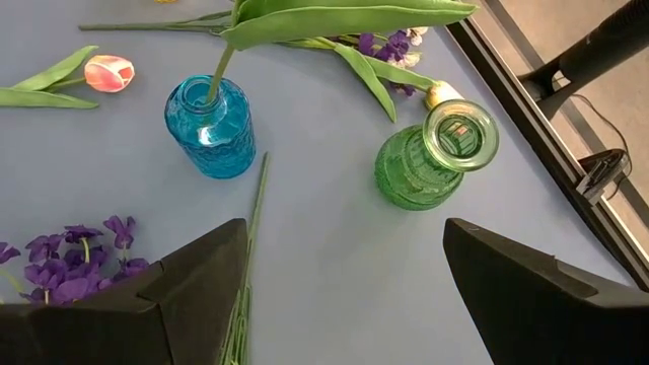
Q1. Say whether pixel (267, 110) is located less than 500 millimetres from the camera that shot this. Write 1 for yes and 0 for no.
A1. 1

Q2. From the camera, how far is pixel (233, 294)?
A2. 94 millimetres.

Q3. Could you estimate how far pixel (383, 194) is from the camera?
A3. 305 millimetres.

Q4. Calculate the distance from pixel (603, 290) to pixel (267, 110).
A4. 319 millimetres.

Q5. From where this photo was taken, how far away is pixel (109, 170)?
A5. 307 millimetres.

